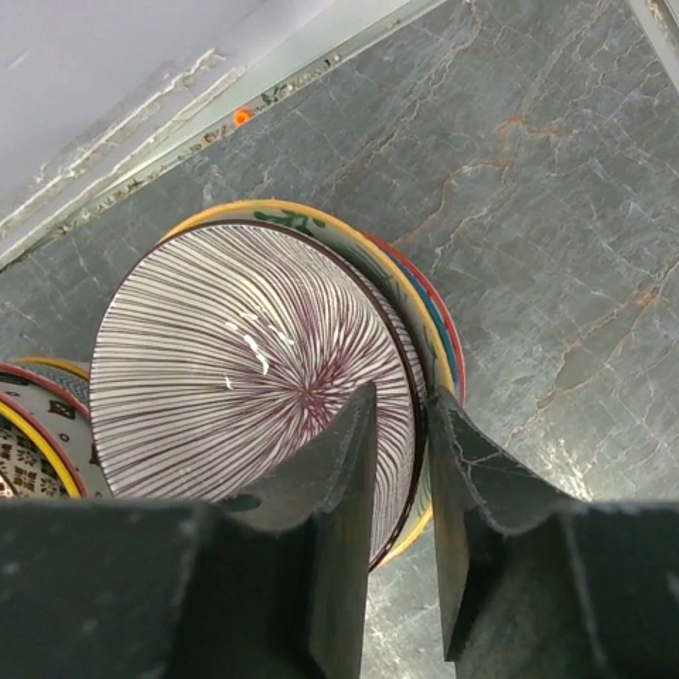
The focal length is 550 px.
Work out how far the gripper fingertips are from the bowl located at (30, 477). Answer in inches.
Answer:
Roughly 5.0 in.
